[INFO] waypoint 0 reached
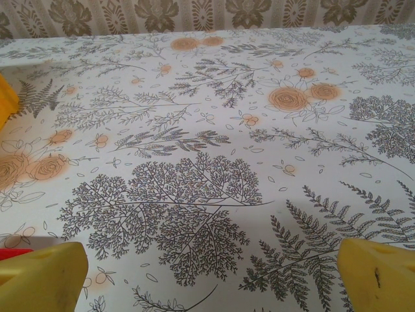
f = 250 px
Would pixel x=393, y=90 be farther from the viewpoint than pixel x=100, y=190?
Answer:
yes
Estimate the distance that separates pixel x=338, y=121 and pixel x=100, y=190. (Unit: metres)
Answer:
about 0.224 m
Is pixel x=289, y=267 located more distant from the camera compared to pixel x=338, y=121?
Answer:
no
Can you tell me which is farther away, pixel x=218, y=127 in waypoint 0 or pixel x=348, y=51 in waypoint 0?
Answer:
pixel x=348, y=51 in waypoint 0
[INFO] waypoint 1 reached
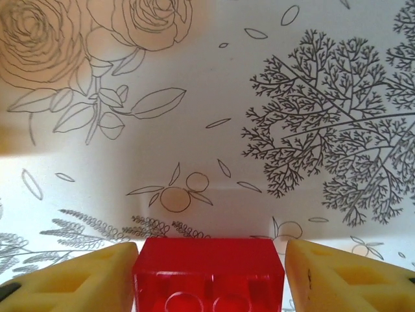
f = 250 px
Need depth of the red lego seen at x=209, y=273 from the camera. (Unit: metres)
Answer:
about 0.080 m
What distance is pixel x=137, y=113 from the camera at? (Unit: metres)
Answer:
about 0.090 m
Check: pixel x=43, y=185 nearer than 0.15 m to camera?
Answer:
yes
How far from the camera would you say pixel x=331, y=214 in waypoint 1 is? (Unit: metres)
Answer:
about 0.098 m
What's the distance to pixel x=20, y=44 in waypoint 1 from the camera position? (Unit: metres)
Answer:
about 0.085 m
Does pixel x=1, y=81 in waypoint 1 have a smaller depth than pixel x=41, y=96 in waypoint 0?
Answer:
yes
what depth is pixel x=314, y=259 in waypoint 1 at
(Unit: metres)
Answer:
about 0.074 m
